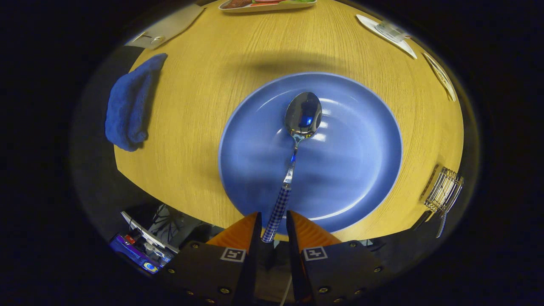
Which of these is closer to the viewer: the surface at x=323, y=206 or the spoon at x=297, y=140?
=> the spoon at x=297, y=140
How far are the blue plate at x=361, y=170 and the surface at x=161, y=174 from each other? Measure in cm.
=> about 31.9 centimeters
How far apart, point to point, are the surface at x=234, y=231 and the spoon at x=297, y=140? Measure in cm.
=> about 11.2 centimeters
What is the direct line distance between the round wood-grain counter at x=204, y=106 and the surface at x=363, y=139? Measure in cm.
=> about 20.1 centimeters
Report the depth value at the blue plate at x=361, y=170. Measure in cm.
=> about 14.6 centimeters
